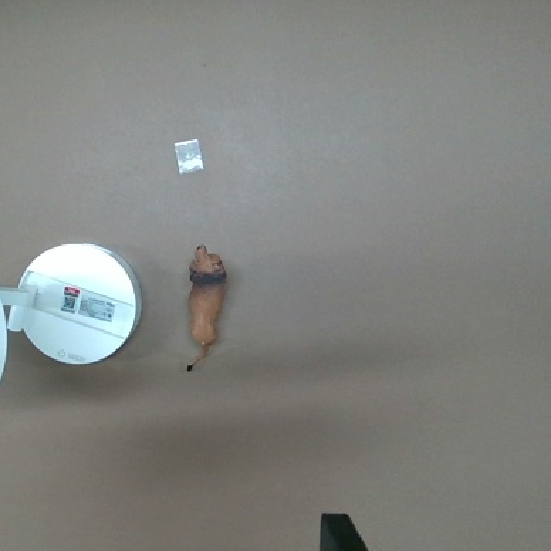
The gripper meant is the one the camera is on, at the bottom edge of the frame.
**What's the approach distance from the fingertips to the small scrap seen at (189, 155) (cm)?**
38.9 cm

